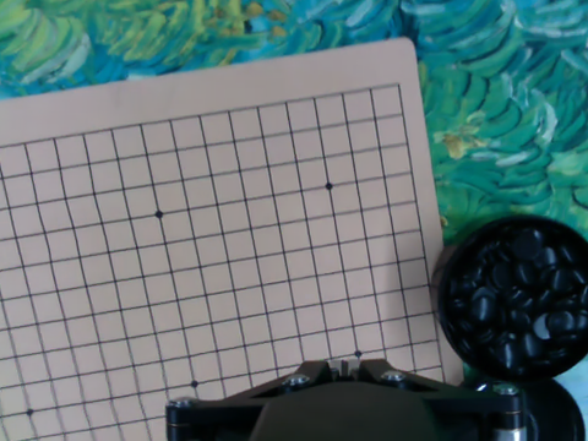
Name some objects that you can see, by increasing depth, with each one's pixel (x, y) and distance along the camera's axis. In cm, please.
black go stone: [561, 279]; 42.4 cm
black go stone: [546, 298]; 42.5 cm
black go stone: [526, 272]; 42.5 cm
black go stone: [527, 244]; 42.6 cm
black go stone: [501, 273]; 42.6 cm
black go stone: [557, 324]; 42.7 cm
black go stone: [548, 257]; 42.7 cm
black go stone: [483, 310]; 42.8 cm
black go stone: [520, 320]; 42.9 cm
black go stone: [532, 346]; 43.2 cm
black go stone: [510, 353]; 43.3 cm

